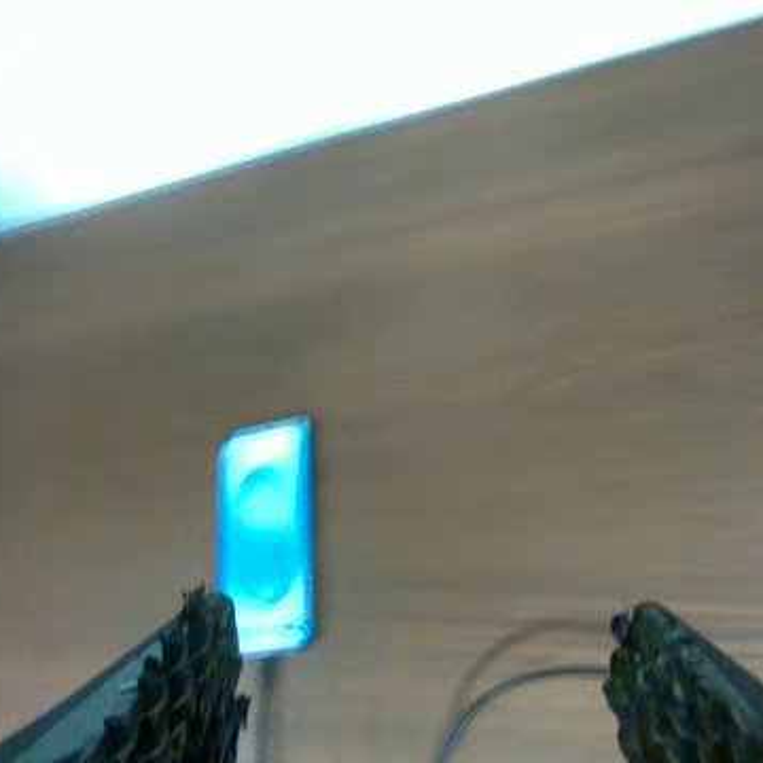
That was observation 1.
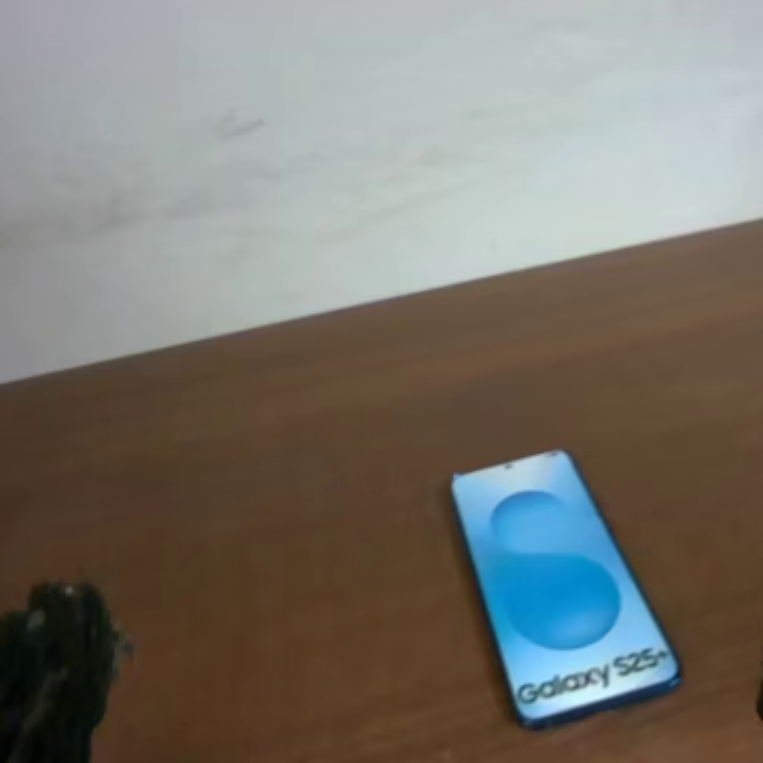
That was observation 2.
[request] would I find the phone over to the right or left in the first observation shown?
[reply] left
